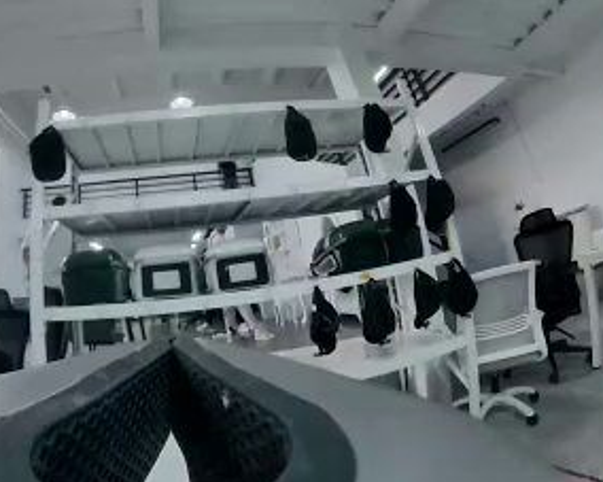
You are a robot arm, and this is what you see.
Point 9,83 appears at a camera distance of 5 ft.
When point 221,35 and point 219,253 are compared by distance to the camera, the closer is point 219,253.
Depth-wise, point 207,18 exceeds point 168,268 by 2 ft.
Depth-wise, of point 315,1 and point 332,62, the nearer is point 315,1.
